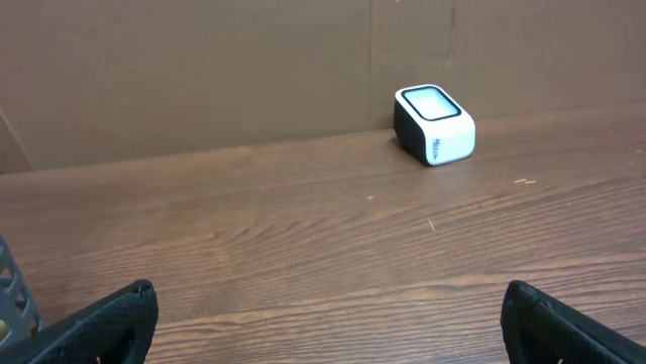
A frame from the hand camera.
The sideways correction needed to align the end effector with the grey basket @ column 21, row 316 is 21.7cm left.
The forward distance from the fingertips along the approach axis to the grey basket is 9.6cm.
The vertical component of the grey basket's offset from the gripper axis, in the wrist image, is 11.7cm down.
